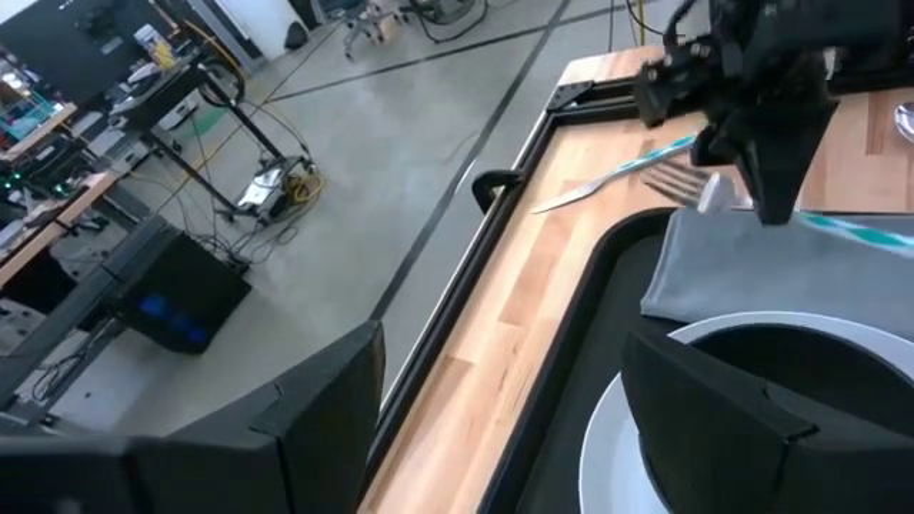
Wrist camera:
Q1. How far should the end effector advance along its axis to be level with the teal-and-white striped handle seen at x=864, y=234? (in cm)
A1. Close to 26.5 cm.

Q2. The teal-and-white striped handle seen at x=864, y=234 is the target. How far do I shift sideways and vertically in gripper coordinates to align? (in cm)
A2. You'd move 32.0 cm to the right and 5.2 cm down.

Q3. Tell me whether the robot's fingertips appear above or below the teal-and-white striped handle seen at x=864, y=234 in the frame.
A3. In the frame, the robot's fingertips are below the teal-and-white striped handle seen at x=864, y=234.

